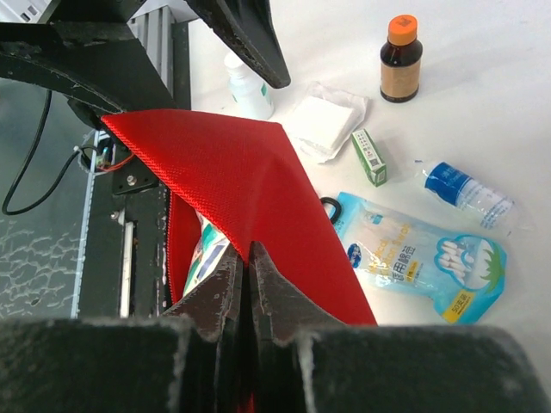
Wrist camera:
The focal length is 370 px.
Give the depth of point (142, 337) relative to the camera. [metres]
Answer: approx. 0.033 m
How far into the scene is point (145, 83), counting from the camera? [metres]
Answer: approx. 0.199 m
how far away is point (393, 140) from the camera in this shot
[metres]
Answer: approx. 0.444 m
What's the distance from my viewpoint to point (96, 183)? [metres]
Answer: approx. 0.522 m
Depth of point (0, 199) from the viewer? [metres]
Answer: approx. 0.561 m
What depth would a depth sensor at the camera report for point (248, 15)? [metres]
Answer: approx. 0.156 m
